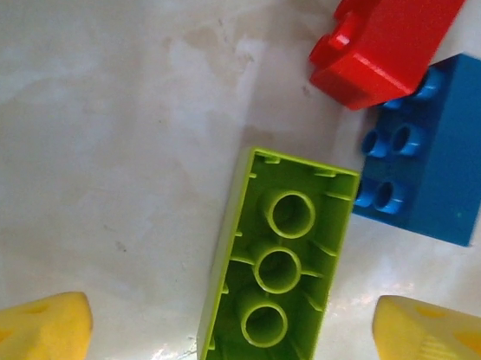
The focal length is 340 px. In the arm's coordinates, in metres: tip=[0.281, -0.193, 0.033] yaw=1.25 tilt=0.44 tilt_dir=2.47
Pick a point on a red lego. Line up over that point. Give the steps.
Red lego: pixel (391, 33)
Going straight down, the gripper lands at: (228, 303)
Offset right in the image: about 0.038 m
Offset up in the image: about 0.073 m
Image right, in the arm's axes = (cos(yaw), sin(yaw)) = (cos(1.25), sin(1.25)) = (0.315, 0.949)
Image up, in the arm's axes = (-sin(yaw), cos(yaw)) = (-0.949, 0.315)
Move = offset right * image right + offset up * image up = 0.038 * (0.315, 0.949) + 0.073 * (-0.949, 0.315) = (-0.057, 0.059) m
Goal = tip + move = (0.281, -0.193) + (-0.057, 0.059) = (0.224, -0.134) m
Length of the move = sqrt((-0.057)^2 + 0.059^2) = 0.082 m
Lined up already (within 0.02 m)? 0.082 >= 0.02, so no
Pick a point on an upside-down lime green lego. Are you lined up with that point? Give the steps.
Upside-down lime green lego: pixel (278, 271)
Going straight down, the gripper lands at: (228, 303)
Offset right in the image: about 0.015 m
Offset up in the image: about 0.008 m
Image right, in the arm's axes = (cos(yaw), sin(yaw)) = (cos(1.25), sin(1.25)) = (0.315, 0.949)
Image up, in the arm's axes = (-sin(yaw), cos(yaw)) = (-0.949, 0.315)
Move = offset right * image right + offset up * image up = 0.015 * (0.315, 0.949) + 0.008 * (-0.949, 0.315) = (-0.003, 0.017) m
Goal = tip + move = (0.281, -0.193) + (-0.003, 0.017) = (0.278, -0.176) m
Length of the move = sqrt((-0.003)^2 + 0.017^2) = 0.017 m
Lined up (within 0.02 m)? 0.017 < 0.02, so yes
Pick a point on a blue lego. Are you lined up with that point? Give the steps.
Blue lego: pixel (430, 163)
Going straight down, the gripper lands at: (228, 303)
Offset right in the image: about 0.050 m
Offset up in the image: about 0.041 m
Image right, in the arm's axes = (cos(yaw), sin(yaw)) = (cos(1.25), sin(1.25)) = (0.315, 0.949)
Image up, in the arm's axes = (-sin(yaw), cos(yaw)) = (-0.949, 0.315)
Move = offset right * image right + offset up * image up = 0.050 * (0.315, 0.949) + 0.041 * (-0.949, 0.315) = (-0.023, 0.060) m
Goal = tip + move = (0.281, -0.193) + (-0.023, 0.060) = (0.258, -0.133) m
Length of the move = sqrt((-0.023)^2 + 0.060^2) = 0.064 m
Lined up (within 0.02 m)? 0.064 >= 0.02, so no
